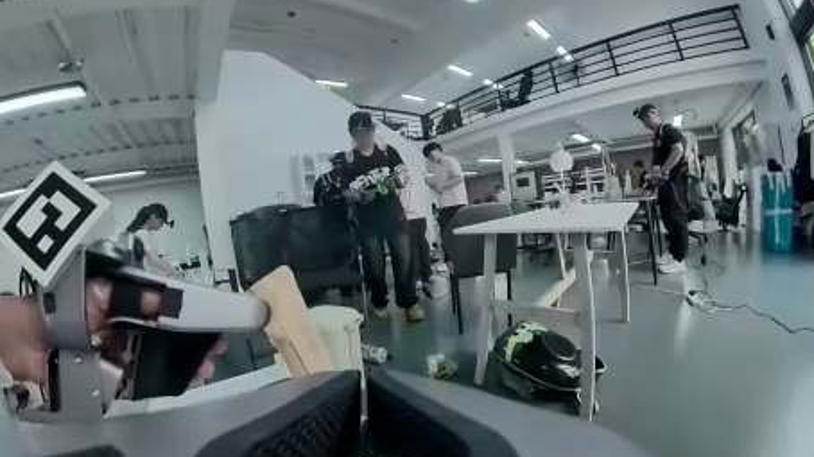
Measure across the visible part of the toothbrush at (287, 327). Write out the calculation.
True span ≈ 3.8 cm
Edges: (267, 337), (311, 316)
Span in the image = √((311 - 267)² + (337 - 316)²) = 49 px
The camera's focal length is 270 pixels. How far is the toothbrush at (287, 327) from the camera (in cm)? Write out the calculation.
Distance from the camera = focal length × true span / span in the image = 270 × 3.8 / 49 = 20.9 cm
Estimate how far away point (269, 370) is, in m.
0.649
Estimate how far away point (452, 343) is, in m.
1.525
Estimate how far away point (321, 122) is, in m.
3.873
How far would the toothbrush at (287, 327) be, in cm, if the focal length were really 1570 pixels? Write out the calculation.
Distance from the camera = focal length × true span / span in the image = 1570 × 3.8 / 49 = 121.8 cm
